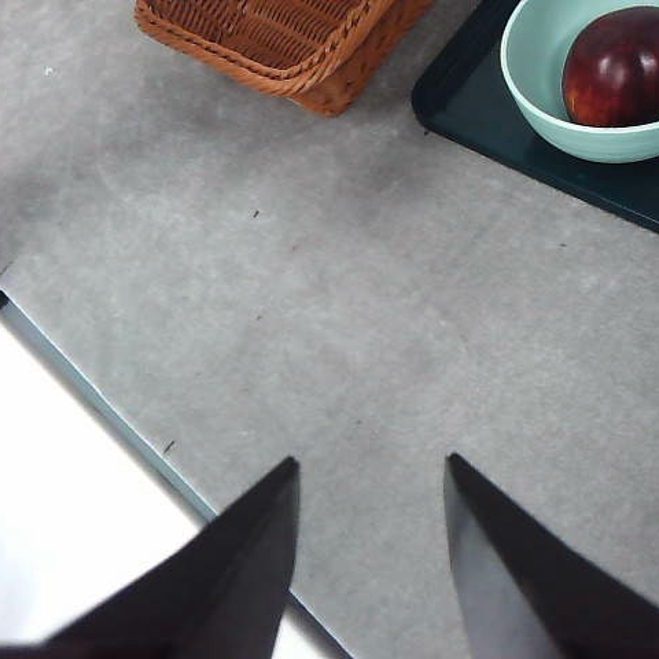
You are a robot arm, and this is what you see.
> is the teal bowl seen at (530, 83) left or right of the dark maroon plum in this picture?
Left.
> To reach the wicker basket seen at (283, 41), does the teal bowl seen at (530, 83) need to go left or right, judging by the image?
Left.
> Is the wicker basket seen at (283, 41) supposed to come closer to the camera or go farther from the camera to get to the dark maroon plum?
Closer.
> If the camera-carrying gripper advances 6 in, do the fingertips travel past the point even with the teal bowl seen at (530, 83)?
No.
